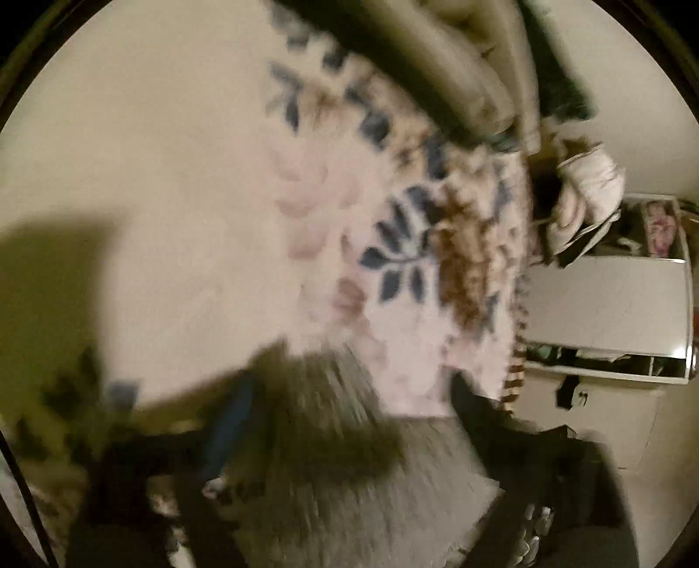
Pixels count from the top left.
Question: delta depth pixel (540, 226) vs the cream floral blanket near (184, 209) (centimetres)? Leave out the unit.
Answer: 121.4

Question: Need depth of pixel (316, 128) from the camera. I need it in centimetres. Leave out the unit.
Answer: 13.1

